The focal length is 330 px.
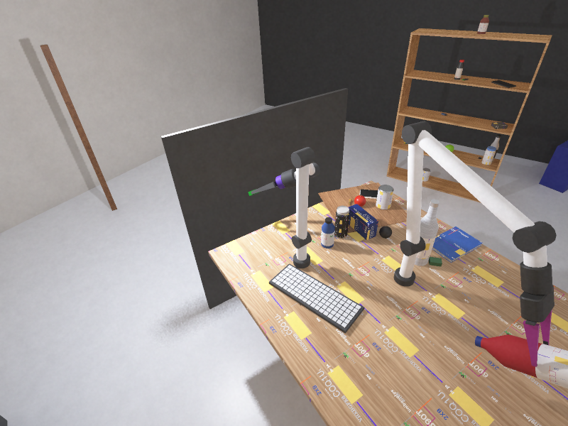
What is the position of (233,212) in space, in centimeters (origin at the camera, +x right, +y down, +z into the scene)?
(-27.5, -0.2, 181.4)

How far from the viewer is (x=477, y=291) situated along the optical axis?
1.261 m

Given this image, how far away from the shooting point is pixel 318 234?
61.42 inches

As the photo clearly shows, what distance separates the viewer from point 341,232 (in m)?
1.504

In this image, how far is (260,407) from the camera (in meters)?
1.617

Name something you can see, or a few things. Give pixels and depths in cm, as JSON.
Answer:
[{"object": "book", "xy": [454, 244], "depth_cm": 144.9}, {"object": "jar", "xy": [341, 221], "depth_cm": 146.7}, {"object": "bottle", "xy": [521, 361], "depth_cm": 86.0}, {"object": "box", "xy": [363, 221], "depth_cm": 148.7}]

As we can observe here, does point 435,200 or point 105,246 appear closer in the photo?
point 435,200

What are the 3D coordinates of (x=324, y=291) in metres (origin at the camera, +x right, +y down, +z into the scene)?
(0.154, 0.301, 1.268)

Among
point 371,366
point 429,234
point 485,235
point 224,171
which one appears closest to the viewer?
point 371,366

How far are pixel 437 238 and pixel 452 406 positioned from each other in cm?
72.4

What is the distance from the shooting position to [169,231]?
273.9 centimetres

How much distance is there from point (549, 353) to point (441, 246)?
64.7 cm

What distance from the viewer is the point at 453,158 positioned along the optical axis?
3.070 feet

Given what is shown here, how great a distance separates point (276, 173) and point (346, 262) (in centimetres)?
68.6

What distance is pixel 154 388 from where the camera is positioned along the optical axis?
1714 mm

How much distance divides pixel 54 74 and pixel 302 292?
7.650 feet

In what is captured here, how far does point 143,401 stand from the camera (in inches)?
65.45

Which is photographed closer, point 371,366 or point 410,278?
point 371,366
